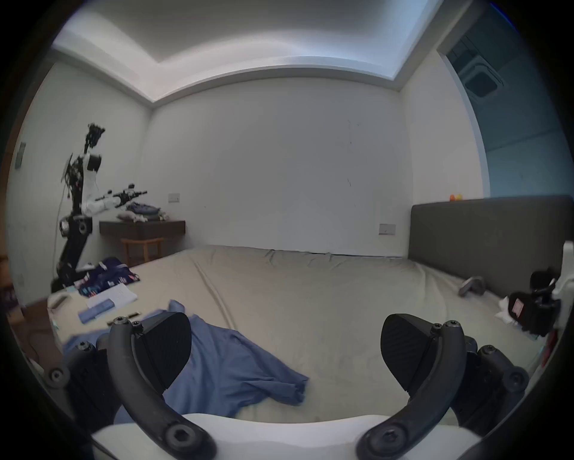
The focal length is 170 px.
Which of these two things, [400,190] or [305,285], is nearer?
[305,285]

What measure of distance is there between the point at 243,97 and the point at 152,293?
1.88m

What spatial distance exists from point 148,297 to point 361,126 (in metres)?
1.97

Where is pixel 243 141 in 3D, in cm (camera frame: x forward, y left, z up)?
(144.7, 41.7, 85.0)

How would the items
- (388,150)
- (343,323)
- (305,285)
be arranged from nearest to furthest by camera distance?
(343,323)
(305,285)
(388,150)

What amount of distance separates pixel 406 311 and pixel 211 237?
5.301 ft

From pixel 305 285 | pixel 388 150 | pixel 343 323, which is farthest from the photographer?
pixel 388 150

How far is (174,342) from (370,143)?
5.773ft

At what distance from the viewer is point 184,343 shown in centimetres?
6.7

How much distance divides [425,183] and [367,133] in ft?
2.32

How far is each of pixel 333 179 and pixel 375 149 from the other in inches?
21.16

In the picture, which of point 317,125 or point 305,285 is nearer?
point 305,285

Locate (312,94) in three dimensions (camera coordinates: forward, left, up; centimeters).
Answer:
(134.6, -25.1, 137.1)

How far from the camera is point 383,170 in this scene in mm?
1347

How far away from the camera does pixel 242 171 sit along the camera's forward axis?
1.47m

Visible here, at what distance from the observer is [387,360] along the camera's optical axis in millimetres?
63

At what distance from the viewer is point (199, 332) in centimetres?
35.5

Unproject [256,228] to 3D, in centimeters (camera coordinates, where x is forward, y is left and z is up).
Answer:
(150.6, 27.9, 2.3)

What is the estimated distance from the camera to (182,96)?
4.792 ft

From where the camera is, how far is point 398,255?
138.7 cm

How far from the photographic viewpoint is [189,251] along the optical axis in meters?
1.25

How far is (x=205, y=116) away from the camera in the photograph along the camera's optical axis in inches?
57.32

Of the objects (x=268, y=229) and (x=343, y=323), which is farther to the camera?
(x=268, y=229)
